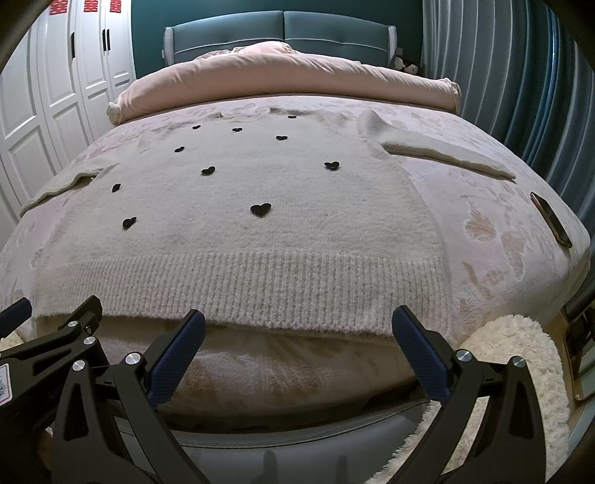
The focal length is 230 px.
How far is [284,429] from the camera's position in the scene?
129 millimetres

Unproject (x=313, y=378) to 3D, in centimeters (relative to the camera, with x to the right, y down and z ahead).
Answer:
(1.0, 8.9, 13.2)

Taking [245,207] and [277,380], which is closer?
[277,380]

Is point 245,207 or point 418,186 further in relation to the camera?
point 418,186

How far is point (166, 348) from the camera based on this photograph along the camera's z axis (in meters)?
0.07

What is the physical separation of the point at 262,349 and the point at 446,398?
0.12 m

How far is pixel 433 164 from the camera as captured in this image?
33.9 cm

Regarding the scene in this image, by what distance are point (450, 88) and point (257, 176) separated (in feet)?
4.30

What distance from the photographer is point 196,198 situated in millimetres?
235

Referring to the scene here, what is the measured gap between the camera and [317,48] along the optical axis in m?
1.27

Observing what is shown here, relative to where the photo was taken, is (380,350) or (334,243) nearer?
(380,350)

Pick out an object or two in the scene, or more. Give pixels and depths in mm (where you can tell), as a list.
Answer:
- rolled pink duvet (290, 70): 690 mm
- phone (550, 220)
- bed (494, 238): 211 mm

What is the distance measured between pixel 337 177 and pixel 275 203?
0.291ft

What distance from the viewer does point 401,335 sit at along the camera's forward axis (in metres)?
0.09

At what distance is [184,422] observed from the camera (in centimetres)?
11.9

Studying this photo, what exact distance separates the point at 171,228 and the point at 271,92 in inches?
30.86

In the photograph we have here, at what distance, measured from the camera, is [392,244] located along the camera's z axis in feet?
0.62

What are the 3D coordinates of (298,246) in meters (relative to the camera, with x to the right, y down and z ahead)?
(0.001, 0.003, 0.187)
